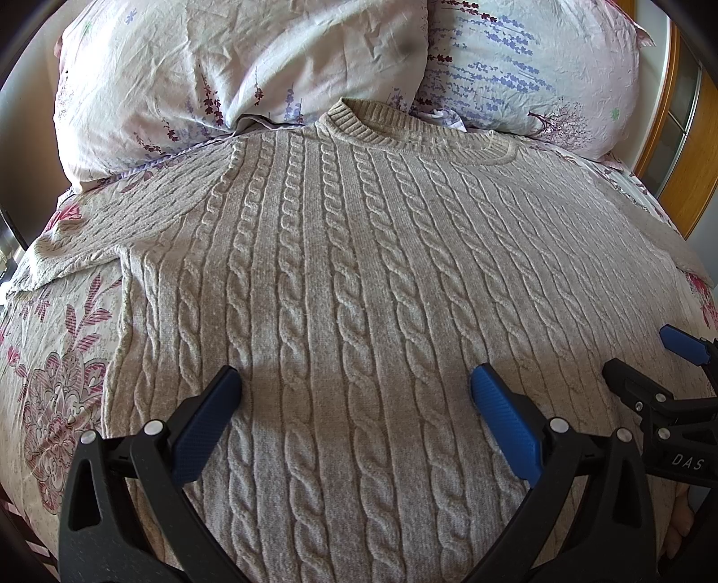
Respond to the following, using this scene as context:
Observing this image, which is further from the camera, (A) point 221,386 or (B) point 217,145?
(B) point 217,145

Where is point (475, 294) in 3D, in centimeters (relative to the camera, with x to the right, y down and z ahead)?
(6.2, 0.0, 13.8)

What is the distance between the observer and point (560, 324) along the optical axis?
0.126 m

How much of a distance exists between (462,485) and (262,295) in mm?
130

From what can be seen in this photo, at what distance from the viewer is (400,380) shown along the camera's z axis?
0.115 m

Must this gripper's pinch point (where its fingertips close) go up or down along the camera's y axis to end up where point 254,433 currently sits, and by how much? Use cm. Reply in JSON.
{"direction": "down", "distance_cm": 2.3}

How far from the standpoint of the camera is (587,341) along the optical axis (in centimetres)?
11.9

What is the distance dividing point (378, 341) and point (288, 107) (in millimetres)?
295

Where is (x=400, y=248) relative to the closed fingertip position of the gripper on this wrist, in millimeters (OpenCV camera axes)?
(24, -62, 25)

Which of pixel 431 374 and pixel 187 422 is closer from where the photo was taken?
pixel 187 422

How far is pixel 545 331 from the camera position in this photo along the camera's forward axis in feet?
0.406

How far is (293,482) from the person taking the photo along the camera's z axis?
0.288 feet

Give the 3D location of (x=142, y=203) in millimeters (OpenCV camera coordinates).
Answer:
(-213, -90, 197)

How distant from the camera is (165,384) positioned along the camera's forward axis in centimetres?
10.5

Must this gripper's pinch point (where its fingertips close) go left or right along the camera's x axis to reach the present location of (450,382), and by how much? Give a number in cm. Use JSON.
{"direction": "right", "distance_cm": 4.1}

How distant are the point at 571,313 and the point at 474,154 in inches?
7.34

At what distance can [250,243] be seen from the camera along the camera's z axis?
0.157 m

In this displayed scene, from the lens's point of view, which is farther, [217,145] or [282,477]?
[217,145]

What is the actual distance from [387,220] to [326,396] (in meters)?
0.113

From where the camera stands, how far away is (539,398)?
0.106m

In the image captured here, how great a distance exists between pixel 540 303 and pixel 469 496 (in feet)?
0.362

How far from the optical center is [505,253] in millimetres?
156

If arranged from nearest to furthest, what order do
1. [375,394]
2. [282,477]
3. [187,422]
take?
[187,422] → [282,477] → [375,394]

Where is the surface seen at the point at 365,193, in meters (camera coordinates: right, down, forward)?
(0.004, -0.073, 0.188)

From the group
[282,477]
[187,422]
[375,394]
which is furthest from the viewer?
[375,394]

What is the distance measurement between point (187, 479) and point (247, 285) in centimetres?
10.3

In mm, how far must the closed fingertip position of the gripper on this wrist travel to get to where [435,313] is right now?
46
